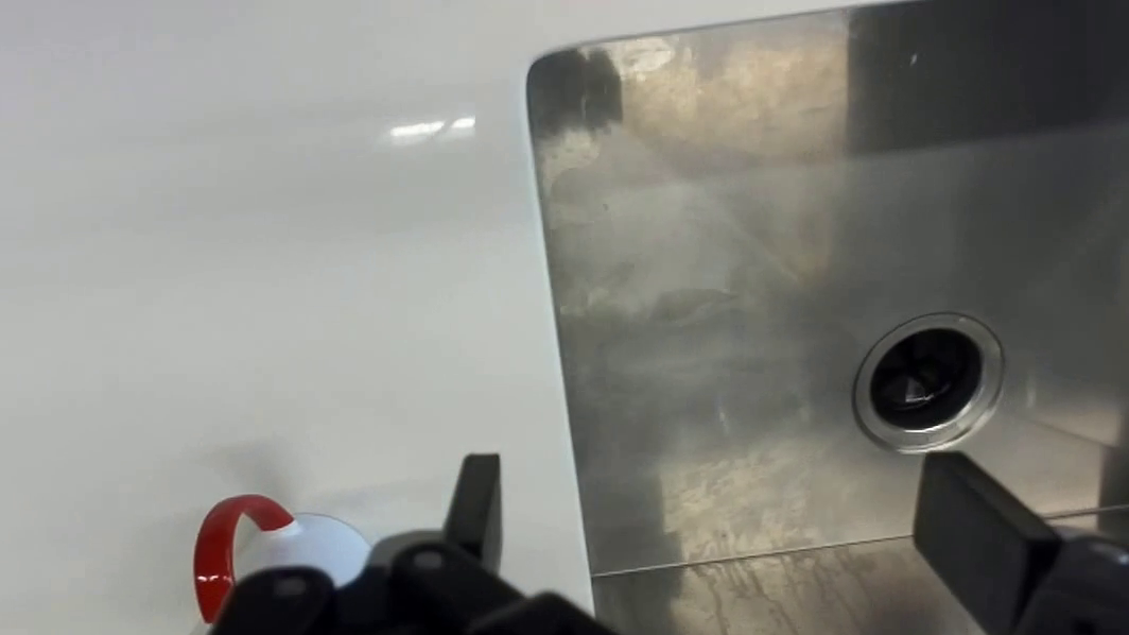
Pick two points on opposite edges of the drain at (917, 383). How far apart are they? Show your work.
Real size ≈ 11.5 cm
Edges: (855, 383), (1001, 383)
Size in the image = 1001 - 855 = 146 px
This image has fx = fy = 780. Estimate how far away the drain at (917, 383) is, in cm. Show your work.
Depth = focal length * real size / size in the image = 780 * 11.5 / 146 = 61.4 cm
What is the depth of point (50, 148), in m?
0.333
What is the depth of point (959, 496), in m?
0.143
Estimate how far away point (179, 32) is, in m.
0.314
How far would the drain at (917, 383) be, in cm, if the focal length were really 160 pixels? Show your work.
Depth = focal length * real size / size in the image = 160 * 11.5 / 146 = 12.6 cm
